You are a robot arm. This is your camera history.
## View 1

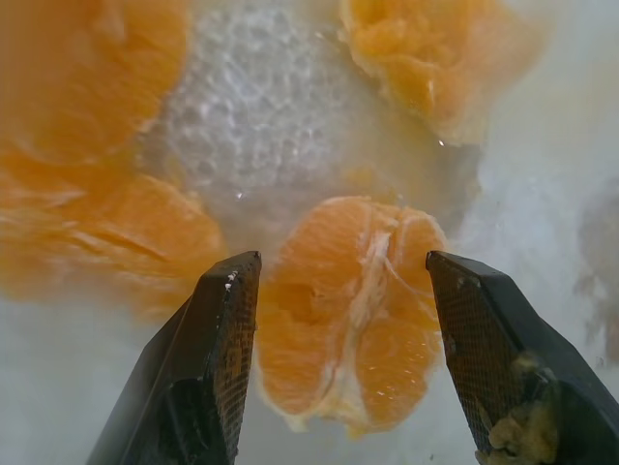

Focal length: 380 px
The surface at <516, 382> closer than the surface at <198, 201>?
yes

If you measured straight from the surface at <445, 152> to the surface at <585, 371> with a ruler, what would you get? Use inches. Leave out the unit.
3.0

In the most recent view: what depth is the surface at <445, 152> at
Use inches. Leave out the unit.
4.8

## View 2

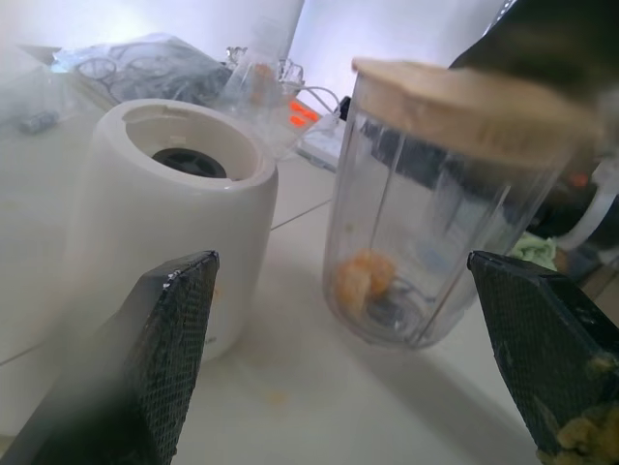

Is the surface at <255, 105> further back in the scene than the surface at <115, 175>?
yes

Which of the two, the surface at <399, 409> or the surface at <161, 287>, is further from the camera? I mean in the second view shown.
surface at <399, 409>

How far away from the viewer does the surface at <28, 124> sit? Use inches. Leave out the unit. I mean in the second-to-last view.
2.9

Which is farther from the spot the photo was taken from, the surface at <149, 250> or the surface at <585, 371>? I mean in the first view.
surface at <149, 250>

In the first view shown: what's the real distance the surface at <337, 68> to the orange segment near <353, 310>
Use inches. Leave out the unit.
2.8

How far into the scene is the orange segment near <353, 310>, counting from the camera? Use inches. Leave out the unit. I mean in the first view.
4.2

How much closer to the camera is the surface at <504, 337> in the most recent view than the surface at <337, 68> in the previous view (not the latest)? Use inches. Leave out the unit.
1.2

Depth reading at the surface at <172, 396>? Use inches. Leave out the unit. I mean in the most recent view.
2.7

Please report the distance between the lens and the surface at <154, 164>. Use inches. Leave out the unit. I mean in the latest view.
7.9

